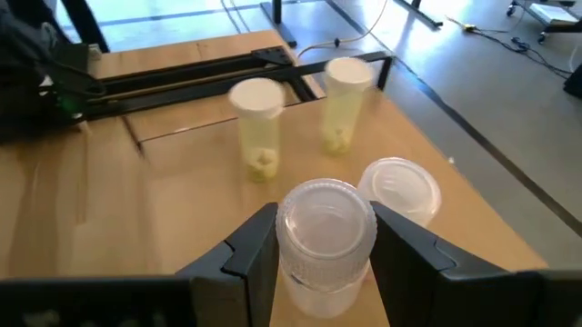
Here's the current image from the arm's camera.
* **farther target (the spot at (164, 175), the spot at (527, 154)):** spot at (527, 154)
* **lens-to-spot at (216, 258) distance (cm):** 6.4
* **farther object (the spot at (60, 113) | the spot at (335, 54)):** spot at (335, 54)
